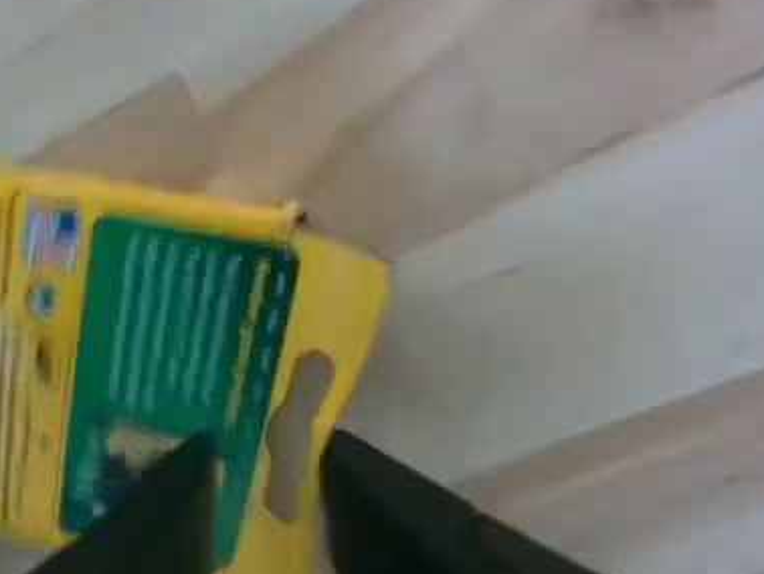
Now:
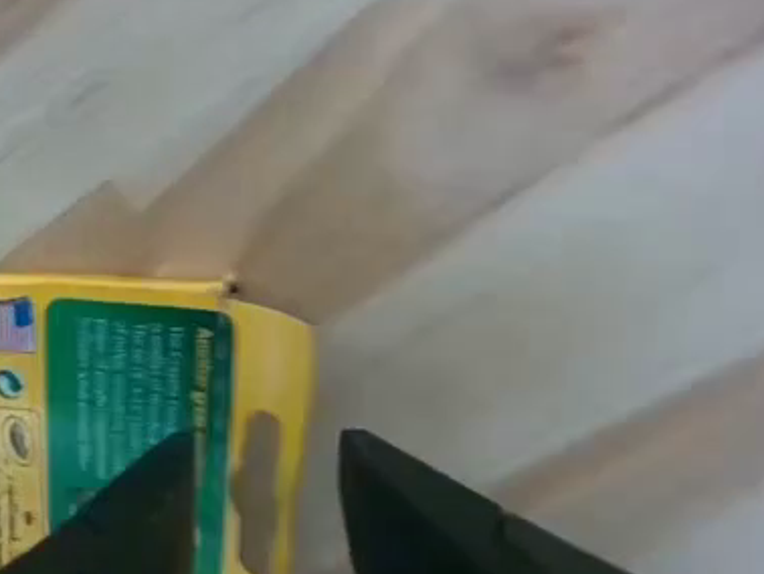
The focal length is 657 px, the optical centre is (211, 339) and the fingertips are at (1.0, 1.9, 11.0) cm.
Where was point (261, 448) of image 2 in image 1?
[308, 388]
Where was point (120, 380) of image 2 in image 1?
[164, 307]
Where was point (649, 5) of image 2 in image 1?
out of view
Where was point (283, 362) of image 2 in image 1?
[346, 302]
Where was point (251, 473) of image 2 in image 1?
[291, 416]
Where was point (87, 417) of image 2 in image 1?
[124, 343]
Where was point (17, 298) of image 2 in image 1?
[63, 210]
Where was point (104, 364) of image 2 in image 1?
[149, 289]
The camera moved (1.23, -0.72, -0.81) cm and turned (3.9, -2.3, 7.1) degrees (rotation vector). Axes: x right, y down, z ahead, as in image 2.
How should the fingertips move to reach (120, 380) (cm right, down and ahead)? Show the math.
Same point in image 1: (164, 307)
Lens distortion: small
With the camera's turn undone = (164, 307) rotated by (-3.9, 2.3, -7.1) degrees = (190, 356)
Parallax in x = 190 - 120 = 70 px
Pixels from centre = 190 - 211 = -21 px
Depth = (focal length * move right - pixels from centre * move ahead) / parallax = (657 * 1.23 - (-21) * (-0.81)) / 70 = (808.11 - 17.01) / 70 = 791.1 / 70 = 11.3 cm
Right of the camera = (x - centre x) * depth / focal length = (120 - 211) * 11.3 / 657 = -1.6 cm
Down from the camera = (y - centre y) * depth / focal length = (380 - 339) * 11.3 / 657 = 0.7 cm
Offset = (right, down, depth) - fingertips = (-1.6, 0.7, 11.3) - (1.0, 1.9, 11.0) = (-2.6, -1.2, 0.3) cm
Between the fingers? maybe
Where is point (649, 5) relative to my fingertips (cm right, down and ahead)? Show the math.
Same point in image 1: out of view, so can't triangulate
Depth: about 10.1 cm
Right of the camera = (x - centre x) * depth / focal length = (649 - 211) * 10.1 / 657 = 6.7 cm
Down from the camera = (y - centre y) * depth / focal length = (5 - 339) * 10.1 / 657 = -5.1 cm
Offset = (right, down, depth) - fingertips = (6.7, -5.1, 10.1) - (1.0, 1.9, 11.0) = (5.7, -7.0, -0.9) cm
Between the fingers? no
